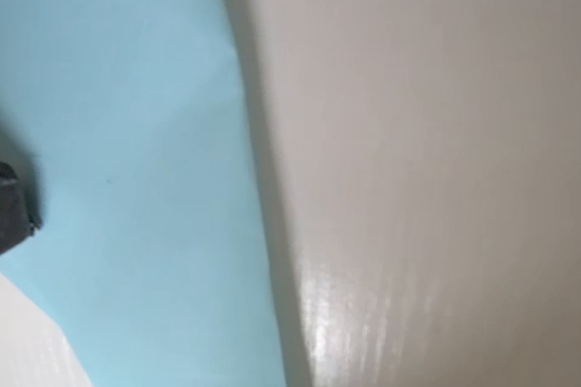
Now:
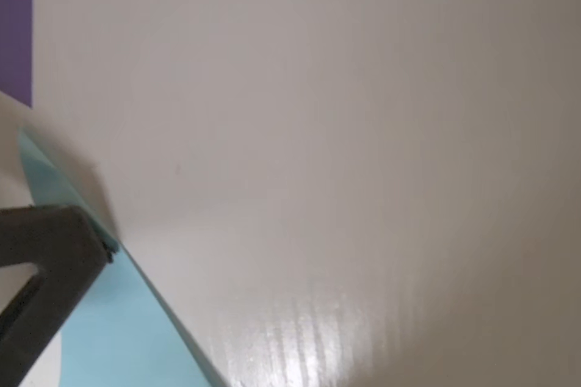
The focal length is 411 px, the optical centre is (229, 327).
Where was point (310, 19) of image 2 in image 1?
out of view
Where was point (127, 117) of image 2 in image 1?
out of view
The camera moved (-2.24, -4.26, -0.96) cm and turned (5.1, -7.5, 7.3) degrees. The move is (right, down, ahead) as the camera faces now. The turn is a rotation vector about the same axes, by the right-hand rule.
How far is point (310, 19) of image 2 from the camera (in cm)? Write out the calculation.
In image 1: out of view, so can't triangulate
Depth by eye ≈ 6.5 cm
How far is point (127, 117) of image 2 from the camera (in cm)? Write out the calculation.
In image 1: out of view, so can't triangulate
Depth by eye ≈ 8.7 cm
